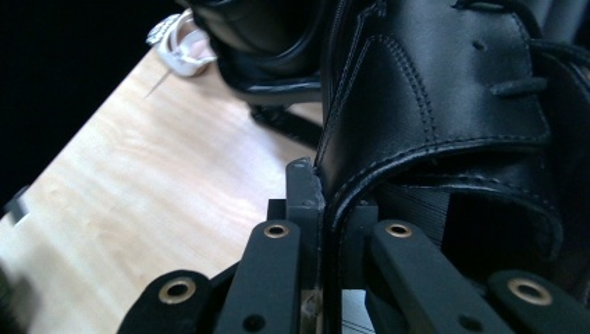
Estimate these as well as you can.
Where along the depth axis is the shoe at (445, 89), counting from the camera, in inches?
3.2 in.
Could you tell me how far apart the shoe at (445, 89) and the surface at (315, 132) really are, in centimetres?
26.1 cm.
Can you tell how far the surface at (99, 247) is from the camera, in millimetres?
367 mm.
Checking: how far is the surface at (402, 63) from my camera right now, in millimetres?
87 mm.
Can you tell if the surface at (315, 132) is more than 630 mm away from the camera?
No.
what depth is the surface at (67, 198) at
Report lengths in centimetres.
41.5 cm.
